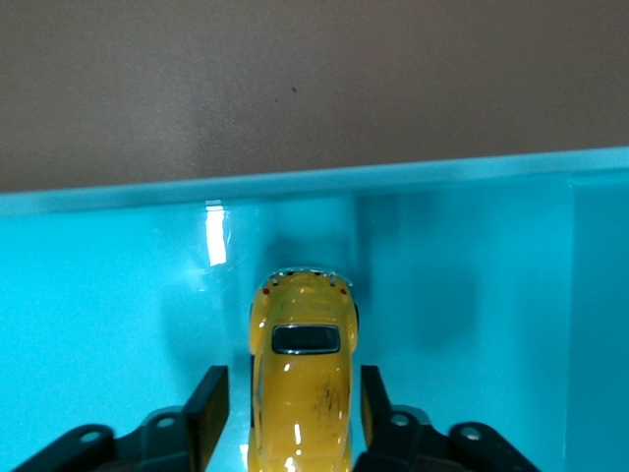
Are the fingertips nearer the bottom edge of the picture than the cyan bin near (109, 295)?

Yes.

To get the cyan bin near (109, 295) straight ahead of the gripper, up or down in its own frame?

The gripper should go up.

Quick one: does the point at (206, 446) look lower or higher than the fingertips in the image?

In the image, the point at (206, 446) appears lower than the fingertips.

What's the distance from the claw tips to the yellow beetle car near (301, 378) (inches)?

My estimate: 1.1 in.

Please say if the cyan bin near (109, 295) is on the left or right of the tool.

For the cyan bin near (109, 295), it's left.

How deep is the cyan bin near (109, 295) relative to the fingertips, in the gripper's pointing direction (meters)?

Approximately 0.010 m.

